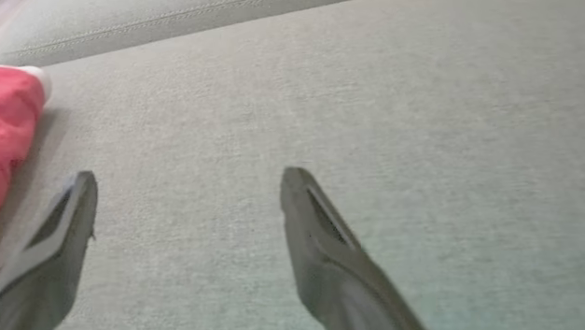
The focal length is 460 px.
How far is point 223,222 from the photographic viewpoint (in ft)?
0.636

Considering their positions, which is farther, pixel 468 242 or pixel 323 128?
pixel 323 128

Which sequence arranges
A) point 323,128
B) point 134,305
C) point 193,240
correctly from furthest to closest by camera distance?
1. point 323,128
2. point 193,240
3. point 134,305

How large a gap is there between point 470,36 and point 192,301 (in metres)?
0.223

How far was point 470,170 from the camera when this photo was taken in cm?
20.5

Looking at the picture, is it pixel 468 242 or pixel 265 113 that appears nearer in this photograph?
pixel 468 242

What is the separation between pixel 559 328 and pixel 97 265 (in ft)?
0.527

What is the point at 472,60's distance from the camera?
27.0cm

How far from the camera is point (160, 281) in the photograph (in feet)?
0.574

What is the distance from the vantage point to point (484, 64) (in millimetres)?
266

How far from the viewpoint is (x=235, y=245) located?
185 mm

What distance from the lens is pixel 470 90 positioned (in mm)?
247

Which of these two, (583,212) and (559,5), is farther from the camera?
(559,5)

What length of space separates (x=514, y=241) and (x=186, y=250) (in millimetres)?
118

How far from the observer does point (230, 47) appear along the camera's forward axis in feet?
1.097

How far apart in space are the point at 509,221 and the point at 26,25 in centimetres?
62.0

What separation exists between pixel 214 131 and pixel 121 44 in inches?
14.89

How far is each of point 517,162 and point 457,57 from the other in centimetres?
8.8

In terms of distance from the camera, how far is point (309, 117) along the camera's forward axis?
0.243 m

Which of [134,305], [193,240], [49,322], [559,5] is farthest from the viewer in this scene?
[559,5]

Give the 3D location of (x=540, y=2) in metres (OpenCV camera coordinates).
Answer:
(0.153, -0.102, 0.323)

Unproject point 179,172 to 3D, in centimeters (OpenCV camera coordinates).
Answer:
(-5.5, 0.4, 22.1)

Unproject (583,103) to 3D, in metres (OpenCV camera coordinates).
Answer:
(0.125, -0.027, 0.232)
